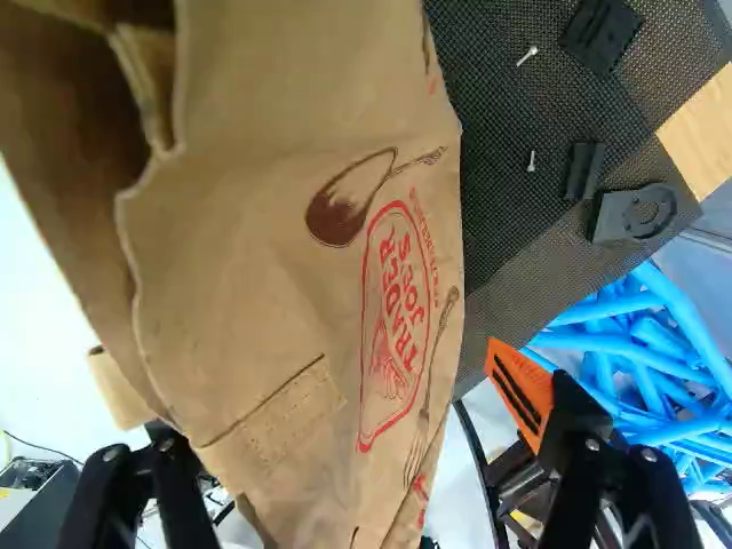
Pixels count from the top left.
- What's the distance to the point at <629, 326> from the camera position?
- Approx. 0.982 meters
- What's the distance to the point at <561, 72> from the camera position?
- Approx. 0.278 meters
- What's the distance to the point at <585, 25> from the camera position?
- Approx. 0.258 meters
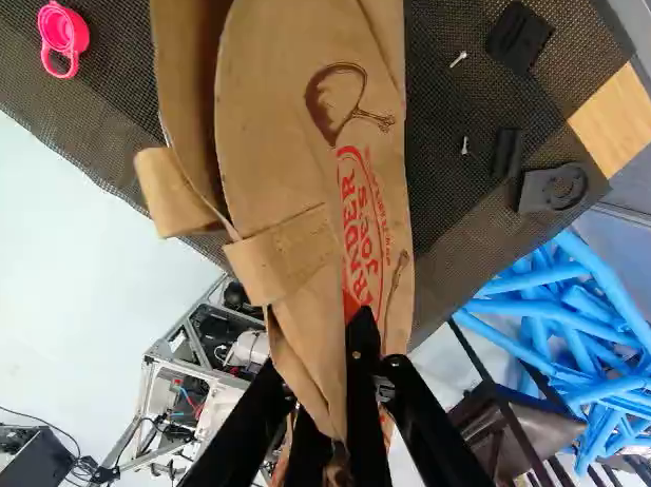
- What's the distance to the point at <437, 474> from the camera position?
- Approx. 0.083 meters
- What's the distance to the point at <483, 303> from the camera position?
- Approx. 0.996 meters
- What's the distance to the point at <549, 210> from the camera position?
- Approx. 0.362 meters
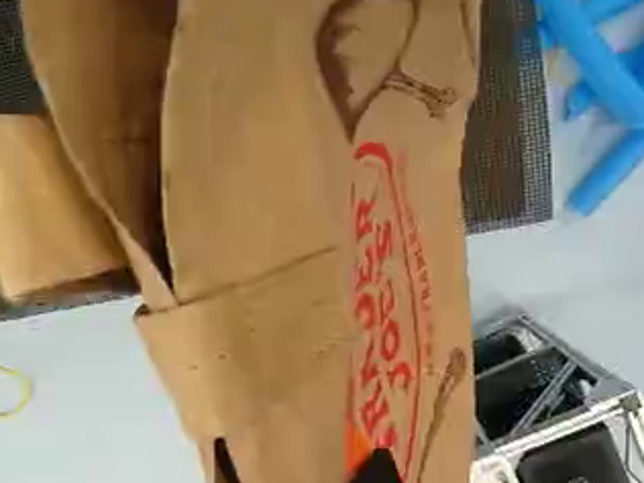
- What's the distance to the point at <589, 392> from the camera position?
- Approx. 0.640 meters
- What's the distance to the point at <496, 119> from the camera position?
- Approx. 0.497 meters
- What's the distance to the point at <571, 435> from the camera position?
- Approx. 0.640 meters
